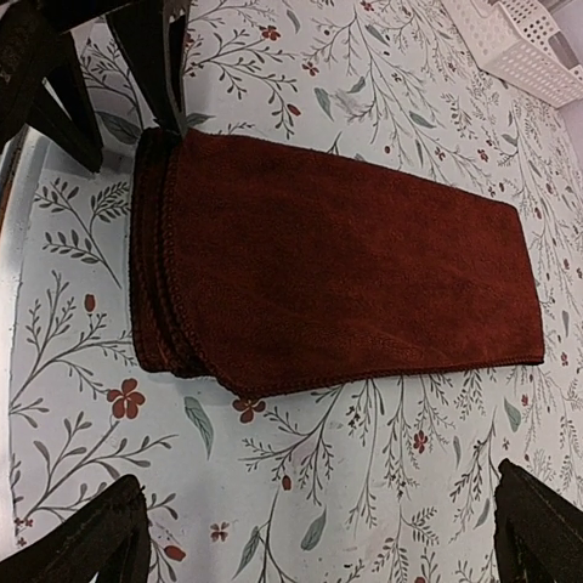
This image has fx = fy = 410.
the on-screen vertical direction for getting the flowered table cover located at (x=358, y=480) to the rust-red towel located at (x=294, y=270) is up
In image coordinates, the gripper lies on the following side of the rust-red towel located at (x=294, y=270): right.
